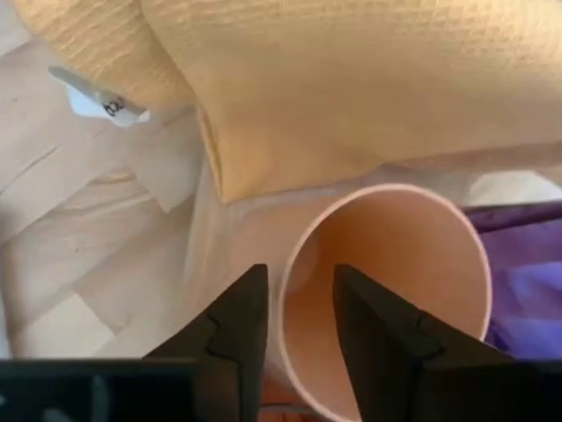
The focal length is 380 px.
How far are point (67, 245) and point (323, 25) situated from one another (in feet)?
0.72

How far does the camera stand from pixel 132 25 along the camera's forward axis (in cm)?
10.8

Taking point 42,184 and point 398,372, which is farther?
point 42,184

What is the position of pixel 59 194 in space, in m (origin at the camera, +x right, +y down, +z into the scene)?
(-0.146, -0.011, 0.243)

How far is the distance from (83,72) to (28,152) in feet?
0.50

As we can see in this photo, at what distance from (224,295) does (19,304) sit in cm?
22.6

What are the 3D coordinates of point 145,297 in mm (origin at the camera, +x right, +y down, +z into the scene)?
(-95, 61, 263)

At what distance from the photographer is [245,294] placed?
82 millimetres

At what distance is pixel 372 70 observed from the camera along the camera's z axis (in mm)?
128

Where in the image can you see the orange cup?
[413, 252]

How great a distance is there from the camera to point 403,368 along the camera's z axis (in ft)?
0.21

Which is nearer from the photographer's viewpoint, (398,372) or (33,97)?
(398,372)

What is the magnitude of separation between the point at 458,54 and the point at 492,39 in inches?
0.41

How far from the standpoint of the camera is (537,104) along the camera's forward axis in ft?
0.47

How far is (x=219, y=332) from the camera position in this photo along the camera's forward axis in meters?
0.07

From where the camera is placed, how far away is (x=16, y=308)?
23.7 centimetres

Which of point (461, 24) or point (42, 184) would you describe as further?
point (42, 184)

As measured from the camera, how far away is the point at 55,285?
244 millimetres
